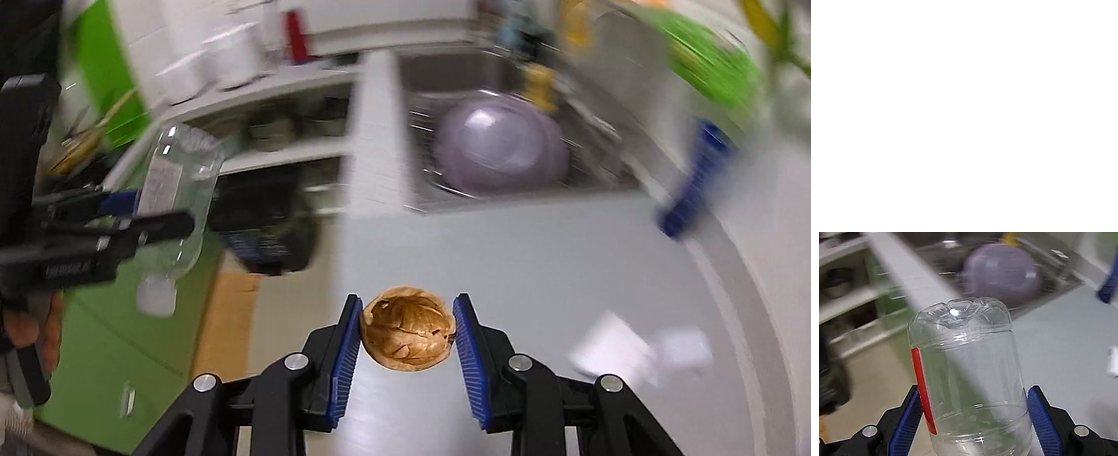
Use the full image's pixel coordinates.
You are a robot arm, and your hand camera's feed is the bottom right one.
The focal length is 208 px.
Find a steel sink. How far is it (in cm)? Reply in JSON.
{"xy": [947, 236], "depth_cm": 94.5}
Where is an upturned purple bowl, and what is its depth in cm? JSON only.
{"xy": [1000, 276], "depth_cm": 48.3}
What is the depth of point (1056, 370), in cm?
36.2
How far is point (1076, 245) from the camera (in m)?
0.510
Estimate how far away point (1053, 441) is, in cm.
7.4
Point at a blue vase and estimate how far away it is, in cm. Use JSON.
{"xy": [1113, 276], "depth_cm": 47.3}
